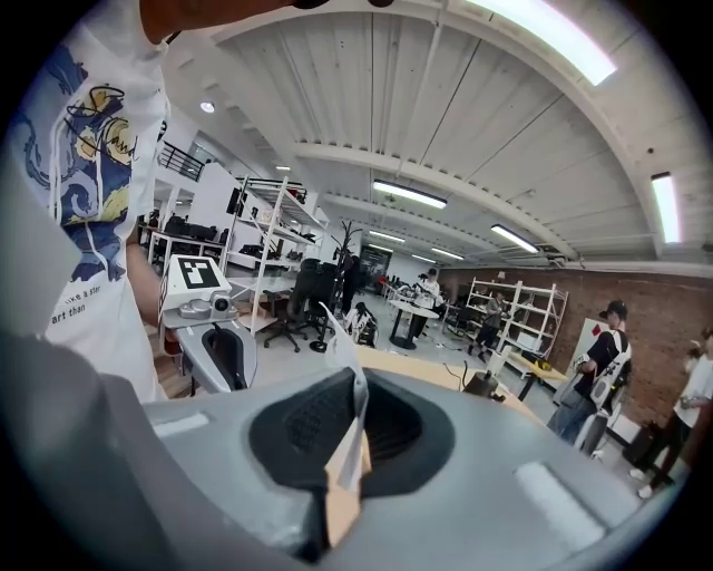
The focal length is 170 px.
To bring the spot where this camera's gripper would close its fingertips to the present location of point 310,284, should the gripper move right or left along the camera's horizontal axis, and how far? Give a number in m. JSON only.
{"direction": "left", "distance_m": 0.563}

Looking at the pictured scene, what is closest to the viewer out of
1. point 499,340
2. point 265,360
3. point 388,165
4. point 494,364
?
point 265,360

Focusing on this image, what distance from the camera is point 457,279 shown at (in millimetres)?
5442

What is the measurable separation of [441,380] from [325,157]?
9.608 ft

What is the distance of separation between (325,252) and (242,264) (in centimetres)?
264.9

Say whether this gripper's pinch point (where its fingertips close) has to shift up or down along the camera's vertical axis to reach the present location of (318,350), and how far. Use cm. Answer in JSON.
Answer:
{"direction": "down", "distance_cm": 82.5}

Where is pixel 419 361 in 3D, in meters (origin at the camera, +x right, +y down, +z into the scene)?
(0.373, 0.467, 0.938)

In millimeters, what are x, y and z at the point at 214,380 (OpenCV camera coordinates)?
(-138, 92, 119)

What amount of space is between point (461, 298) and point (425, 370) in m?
5.427

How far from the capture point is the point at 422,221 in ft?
13.058

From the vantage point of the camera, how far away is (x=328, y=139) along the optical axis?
197.2 cm

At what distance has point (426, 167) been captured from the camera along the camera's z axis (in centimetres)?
202.1

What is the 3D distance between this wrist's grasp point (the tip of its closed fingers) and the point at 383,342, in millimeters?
3137

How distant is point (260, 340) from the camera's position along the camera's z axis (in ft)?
6.233

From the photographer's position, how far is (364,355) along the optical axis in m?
0.882

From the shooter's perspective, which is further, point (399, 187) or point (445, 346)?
point (445, 346)

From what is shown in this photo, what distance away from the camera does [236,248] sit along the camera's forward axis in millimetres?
4523

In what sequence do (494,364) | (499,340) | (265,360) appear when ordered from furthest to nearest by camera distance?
(499,340), (494,364), (265,360)

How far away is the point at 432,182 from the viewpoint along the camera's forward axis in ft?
6.797

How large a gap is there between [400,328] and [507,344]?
8.835 feet

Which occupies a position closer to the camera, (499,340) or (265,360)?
(265,360)

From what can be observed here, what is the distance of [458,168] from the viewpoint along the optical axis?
182.5cm

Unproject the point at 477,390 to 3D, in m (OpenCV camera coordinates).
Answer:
(0.440, 0.391, 0.483)

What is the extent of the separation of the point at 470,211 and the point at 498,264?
9.581ft

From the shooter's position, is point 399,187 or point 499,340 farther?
point 499,340

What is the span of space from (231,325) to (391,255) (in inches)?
208.73

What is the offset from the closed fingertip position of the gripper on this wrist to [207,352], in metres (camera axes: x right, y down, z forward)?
(-0.153, 0.019, 0.029)
